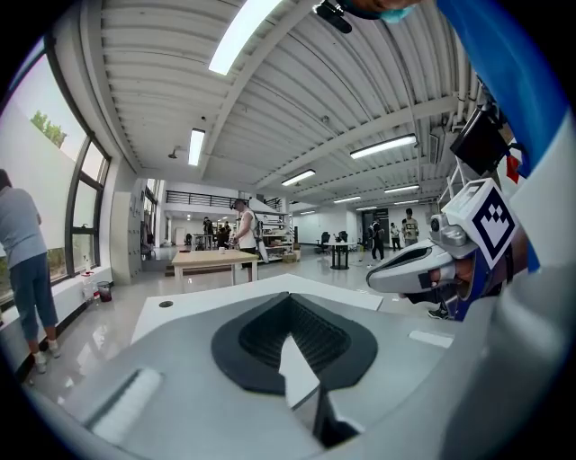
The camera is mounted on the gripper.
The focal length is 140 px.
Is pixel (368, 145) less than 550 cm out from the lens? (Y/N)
Y
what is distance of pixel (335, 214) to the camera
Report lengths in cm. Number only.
557.9
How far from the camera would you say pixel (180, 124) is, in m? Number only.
1.618
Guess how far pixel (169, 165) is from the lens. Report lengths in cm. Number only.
281.4
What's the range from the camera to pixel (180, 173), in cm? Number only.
321.6
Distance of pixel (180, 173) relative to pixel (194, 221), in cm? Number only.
281.4
